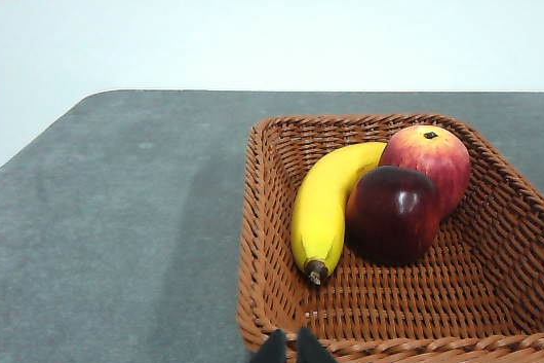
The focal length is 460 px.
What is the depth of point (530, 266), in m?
0.282
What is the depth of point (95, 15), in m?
0.628
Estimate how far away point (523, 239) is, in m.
0.294
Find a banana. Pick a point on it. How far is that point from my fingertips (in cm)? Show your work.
Where the fingertips would meet: at (295, 341), depth ≈ 12.3 cm
Banana: at (322, 205), depth ≈ 31.4 cm
Ahead = object depth - fingertip depth = 31.4 - 12.3 = 19.1 cm
Right of the fingertips ≈ 2.0 cm
Down from the fingertips ≈ -4.6 cm
Distance = √(ahead² + right² + down²) = √(19.1² + 2.0² + (-4.6)²) = 19.7 cm
